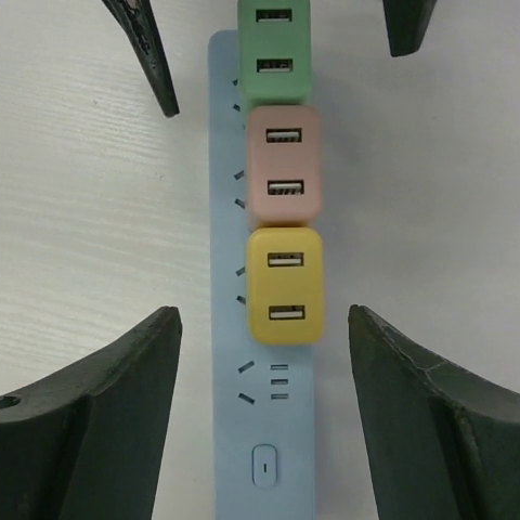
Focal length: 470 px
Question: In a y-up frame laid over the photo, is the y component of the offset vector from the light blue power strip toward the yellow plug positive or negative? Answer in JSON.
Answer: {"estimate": "positive"}

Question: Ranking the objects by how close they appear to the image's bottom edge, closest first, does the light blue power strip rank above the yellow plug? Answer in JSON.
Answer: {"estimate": "yes"}

